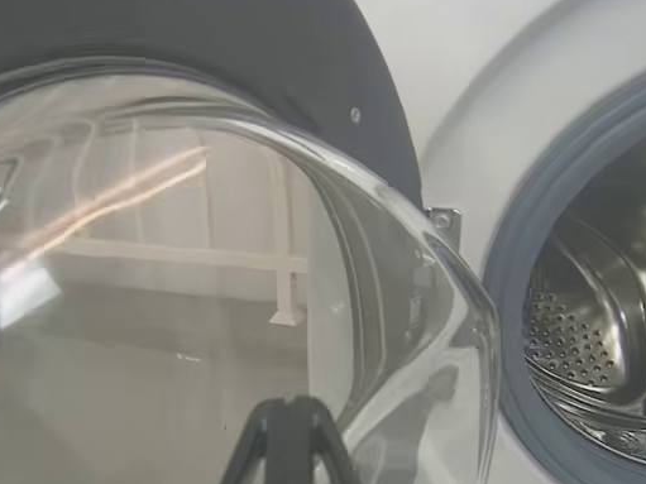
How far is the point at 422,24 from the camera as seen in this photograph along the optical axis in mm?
384

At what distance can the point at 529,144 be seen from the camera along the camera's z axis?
39.4 centimetres

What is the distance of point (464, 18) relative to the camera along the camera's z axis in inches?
14.74

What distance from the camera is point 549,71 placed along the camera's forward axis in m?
0.378

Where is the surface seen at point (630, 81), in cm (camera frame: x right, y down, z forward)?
(17.3, -9.0, 36.9)

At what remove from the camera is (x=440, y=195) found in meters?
0.414

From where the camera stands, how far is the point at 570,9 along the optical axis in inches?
14.28

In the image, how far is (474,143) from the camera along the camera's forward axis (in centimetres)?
40.1

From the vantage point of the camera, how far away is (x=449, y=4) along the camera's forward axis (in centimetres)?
37.6

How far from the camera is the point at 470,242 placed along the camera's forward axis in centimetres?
41.9
